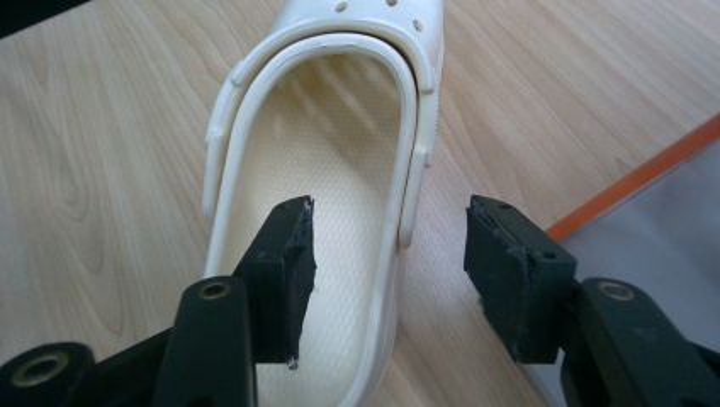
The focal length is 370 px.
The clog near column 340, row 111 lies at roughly 20.7 cm from the camera.
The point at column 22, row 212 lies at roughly 22.7 cm from the camera.
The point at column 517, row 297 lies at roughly 7.7 cm from the camera.
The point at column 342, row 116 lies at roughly 20.5 cm from the camera.
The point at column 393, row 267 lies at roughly 14.4 cm from the camera.
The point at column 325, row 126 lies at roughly 20.4 cm from the camera.
